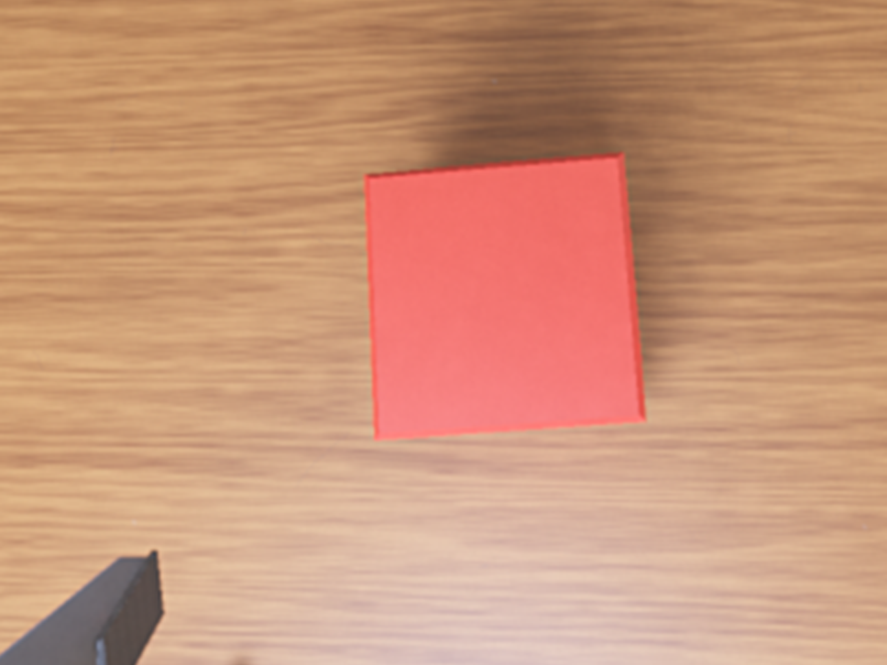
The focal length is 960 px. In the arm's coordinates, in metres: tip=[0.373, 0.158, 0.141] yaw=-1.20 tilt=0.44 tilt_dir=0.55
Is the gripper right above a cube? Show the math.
Cube: at (502, 298)
Going straight down, the gripper lands at: (574, 465)
Gap right in the image ≈ -0.013 m
Gap up in the image ≈ 0.038 m
Image right, in the arm's axes = (cos(yaw), sin(yaw)) = (cos(-1.20), sin(-1.20)) = (0.362, -0.932)
Image up, in the arm's axes = (-sin(yaw), cos(yaw)) = (0.932, 0.362)
Move = gap right × image right + gap up × image up = -0.013 × (0.362, -0.932) + 0.038 × (0.932, 0.362) = (0.031, 0.026) m
Target = tip + move = (0.373, 0.158) + (0.031, 0.026) = (0.404, 0.184) m
Length of the move = √(0.031² + 0.026²) = 0.040 m
Lined up (within 0.02 m)? 0.040 ≥ 0.02, so no
